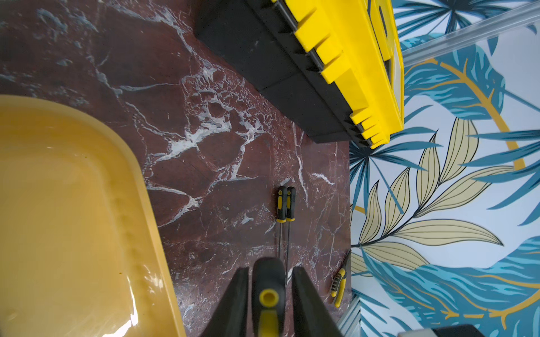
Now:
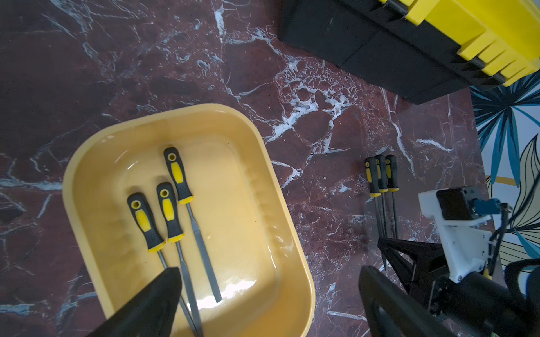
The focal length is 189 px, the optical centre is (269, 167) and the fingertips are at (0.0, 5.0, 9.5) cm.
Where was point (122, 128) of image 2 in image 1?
out of view
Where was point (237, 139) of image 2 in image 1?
[102, 156]
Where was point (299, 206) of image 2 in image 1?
[191, 243]
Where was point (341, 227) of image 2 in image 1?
[238, 261]
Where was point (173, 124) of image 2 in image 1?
out of view
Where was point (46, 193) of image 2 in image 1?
out of view
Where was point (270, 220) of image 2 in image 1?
[143, 270]
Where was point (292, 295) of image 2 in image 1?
out of view
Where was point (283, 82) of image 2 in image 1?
[192, 89]
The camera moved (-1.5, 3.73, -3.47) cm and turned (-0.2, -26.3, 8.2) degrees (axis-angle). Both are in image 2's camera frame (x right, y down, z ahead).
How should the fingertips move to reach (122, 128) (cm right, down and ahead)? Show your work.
Match in image 1: out of view, so can't triangulate
Estimated depth ≈ 15.6 cm
Right of the camera = (x - centre x) * depth / focal length = (122 - 269) * 15.6 / 189 = -12.1 cm
Down from the camera = (y - centre y) * depth / focal length = (128 - 167) * 15.6 / 189 = -3.2 cm
From the fingertips = (right, down, depth) - fingertips = (-12.1, -3.2, 15.6) - (0.0, 5.0, 9.5) = (-12.1, -8.2, 6.1) cm
Would closing now pinch that exact spot? no
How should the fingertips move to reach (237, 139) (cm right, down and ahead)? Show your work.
Match in image 1: (102, 156)
Lens distortion: small
With the camera's turn undone = (102, 156) rotated by (0.2, 26.3, -8.2) degrees = (218, 171)
Disparity in y = 171 - 139 = 32 px
Pixels from centre = 171 - 167 = 4 px
Depth = (focal length * move down - pixels from centre * move ahead) / disparity = (189 * 3.73 - 4 * (-3.47)) / 32 = (704.97 - (-13.88)) / 32 = 718.85 / 32 = 22.5 cm
Right of the camera = (x - centre x) * depth / focal length = (237 - 269) * 22.5 / 189 = -3.8 cm
Down from the camera = (y - centre y) * depth / focal length = (139 - 167) * 22.5 / 189 = -3.3 cm
From the fingertips = (right, down, depth) - fingertips = (-3.8, -3.3, 22.5) - (0.0, 5.0, 9.5) = (-3.8, -8.3, 13.0) cm
Would closing now pinch that exact spot? no
